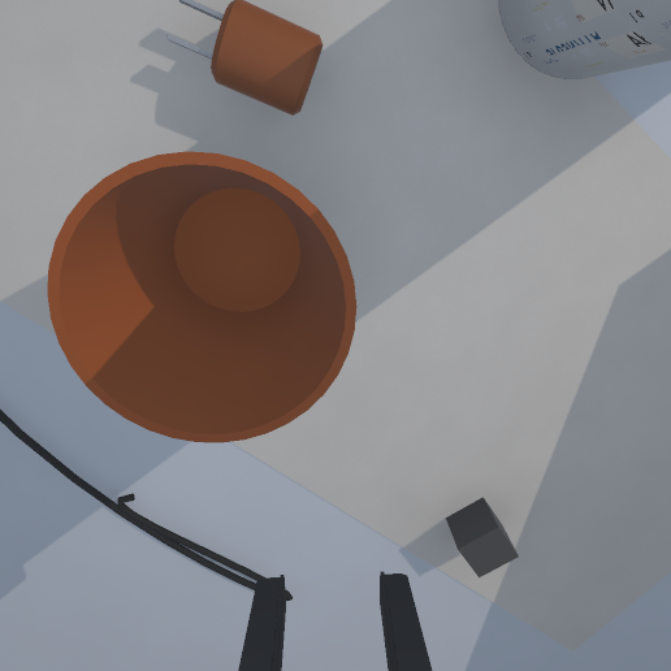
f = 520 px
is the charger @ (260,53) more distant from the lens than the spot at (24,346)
nope

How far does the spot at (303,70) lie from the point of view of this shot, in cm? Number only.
17.6

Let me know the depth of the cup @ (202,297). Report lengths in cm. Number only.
22.4

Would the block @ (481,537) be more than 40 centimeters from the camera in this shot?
nope

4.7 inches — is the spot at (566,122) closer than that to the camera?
nope

